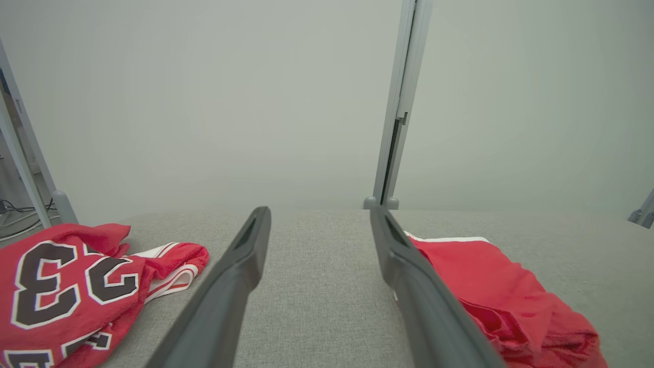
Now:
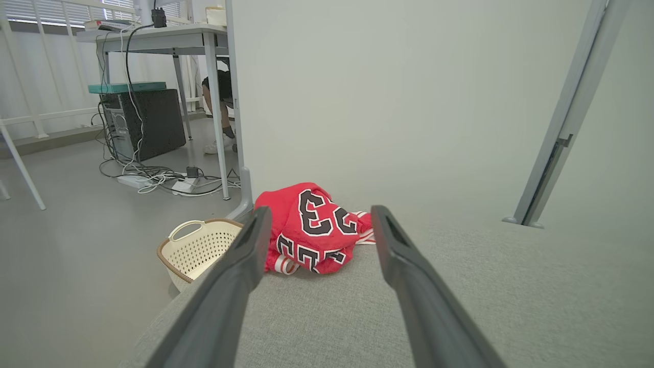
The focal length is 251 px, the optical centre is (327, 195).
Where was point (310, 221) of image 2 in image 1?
[40, 297]
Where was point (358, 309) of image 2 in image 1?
out of view
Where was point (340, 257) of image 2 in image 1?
[103, 340]
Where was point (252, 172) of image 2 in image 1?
[69, 197]
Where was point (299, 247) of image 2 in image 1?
[9, 354]
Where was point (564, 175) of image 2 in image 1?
[407, 150]
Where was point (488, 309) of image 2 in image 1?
[312, 349]
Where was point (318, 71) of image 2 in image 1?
[127, 55]
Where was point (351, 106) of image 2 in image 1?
[182, 97]
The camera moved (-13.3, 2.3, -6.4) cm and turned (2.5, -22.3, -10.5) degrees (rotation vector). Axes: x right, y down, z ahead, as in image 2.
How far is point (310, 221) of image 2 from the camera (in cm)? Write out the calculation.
In image 1: (40, 297)
Lens distortion: too large to triangulate
Estimated depth ~ 32.5 cm
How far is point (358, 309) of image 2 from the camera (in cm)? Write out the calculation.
In image 1: out of view, so can't triangulate
Estimated depth ~ 27.3 cm
